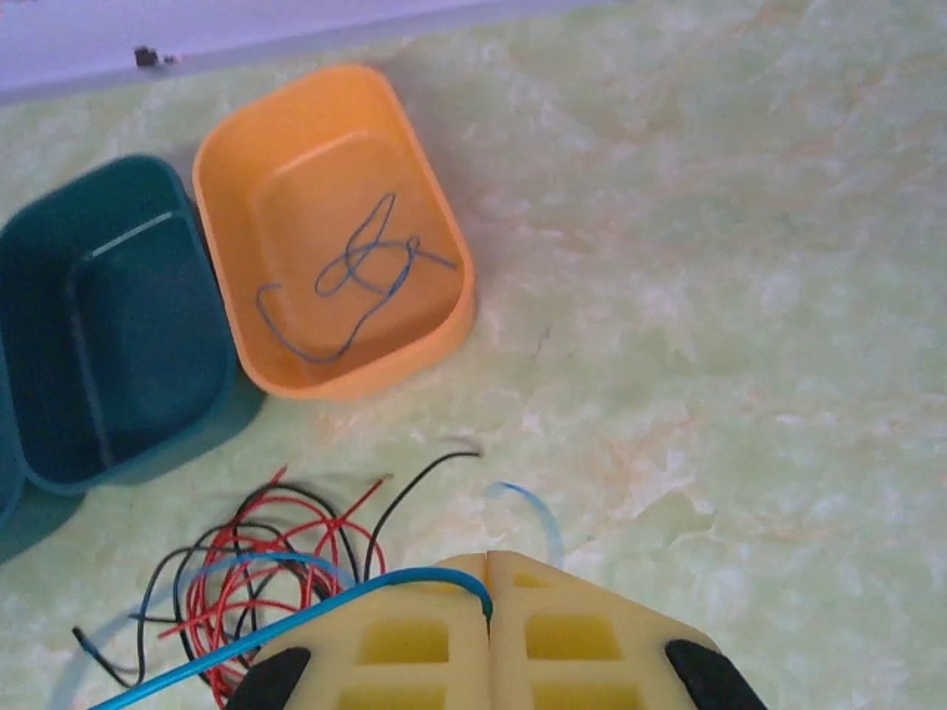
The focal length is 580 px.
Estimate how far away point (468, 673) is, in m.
0.059
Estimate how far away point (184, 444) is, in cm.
37.7
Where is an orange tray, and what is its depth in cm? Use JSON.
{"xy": [318, 150], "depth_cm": 48.1}
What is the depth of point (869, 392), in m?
0.356
